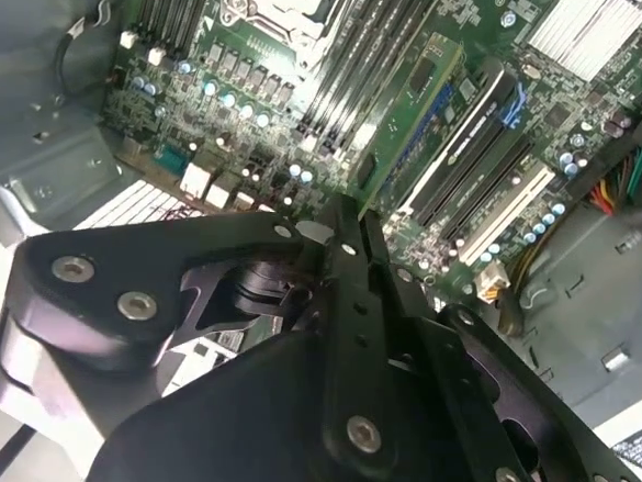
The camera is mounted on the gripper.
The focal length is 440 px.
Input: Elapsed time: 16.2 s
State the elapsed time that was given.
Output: The elapsed time given is 16.2 s.
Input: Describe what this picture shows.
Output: A black gripper holds a narrow green circuit board above a green motherboard inside a grey metal computer case.
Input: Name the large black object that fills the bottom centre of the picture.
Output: It is a robotic gripper.
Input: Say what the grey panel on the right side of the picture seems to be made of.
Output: It seems to be made of metal.
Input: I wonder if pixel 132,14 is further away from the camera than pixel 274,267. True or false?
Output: true
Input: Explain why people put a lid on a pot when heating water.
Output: A lid keeps the heat in, so the water boils faster.
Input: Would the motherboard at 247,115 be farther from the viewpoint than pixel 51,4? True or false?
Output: true
